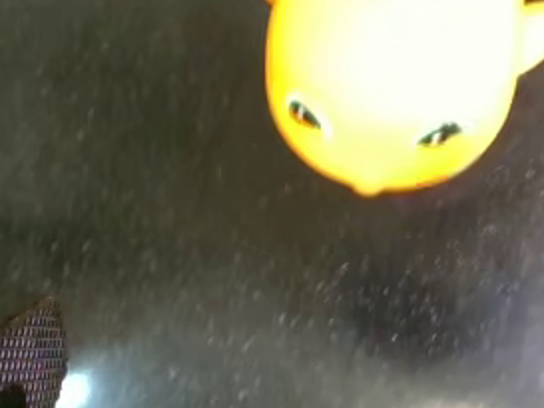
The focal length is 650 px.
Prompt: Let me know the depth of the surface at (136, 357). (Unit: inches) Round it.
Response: 11

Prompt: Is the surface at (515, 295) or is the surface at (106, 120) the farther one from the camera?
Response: surface at (106, 120)

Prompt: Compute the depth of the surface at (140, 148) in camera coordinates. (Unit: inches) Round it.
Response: 11

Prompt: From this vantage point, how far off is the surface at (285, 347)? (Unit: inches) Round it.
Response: 10

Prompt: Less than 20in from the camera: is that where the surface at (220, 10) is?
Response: yes

